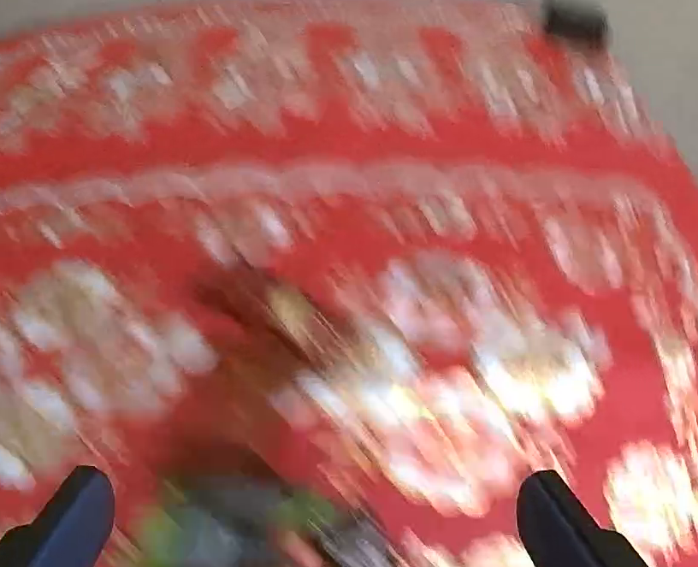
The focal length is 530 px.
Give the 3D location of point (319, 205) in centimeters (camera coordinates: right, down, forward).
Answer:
(-1.7, -4.6, 30.7)

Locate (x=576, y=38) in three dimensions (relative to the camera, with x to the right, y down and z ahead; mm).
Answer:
(235, -256, 466)

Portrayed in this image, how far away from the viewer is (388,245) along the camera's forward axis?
0.949 ft

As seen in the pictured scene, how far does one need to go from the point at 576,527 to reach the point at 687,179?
368 millimetres

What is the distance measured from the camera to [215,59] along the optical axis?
0.420 metres

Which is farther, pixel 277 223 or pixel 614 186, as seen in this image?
pixel 614 186

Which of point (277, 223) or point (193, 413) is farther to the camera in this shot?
point (277, 223)

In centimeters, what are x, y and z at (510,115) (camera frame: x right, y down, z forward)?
(12.3, -12.9, 37.5)

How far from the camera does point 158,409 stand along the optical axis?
0.225 meters

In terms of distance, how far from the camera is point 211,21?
0.474 metres

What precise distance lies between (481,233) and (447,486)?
148 millimetres

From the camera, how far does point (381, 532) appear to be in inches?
7.58

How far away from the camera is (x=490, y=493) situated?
206 millimetres

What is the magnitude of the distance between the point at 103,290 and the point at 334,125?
0.624 feet

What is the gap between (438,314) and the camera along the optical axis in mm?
262

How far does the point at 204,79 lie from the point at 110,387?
0.274 m

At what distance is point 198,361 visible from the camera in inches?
9.48

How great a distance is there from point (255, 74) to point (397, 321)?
0.257 m

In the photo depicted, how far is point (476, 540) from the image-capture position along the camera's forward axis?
0.193m

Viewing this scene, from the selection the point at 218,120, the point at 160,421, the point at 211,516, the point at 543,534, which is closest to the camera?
the point at 543,534

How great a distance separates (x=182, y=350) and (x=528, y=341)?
0.170 m

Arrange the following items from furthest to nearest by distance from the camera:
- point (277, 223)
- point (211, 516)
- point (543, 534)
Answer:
point (277, 223) > point (211, 516) > point (543, 534)

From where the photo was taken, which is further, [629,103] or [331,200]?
[629,103]
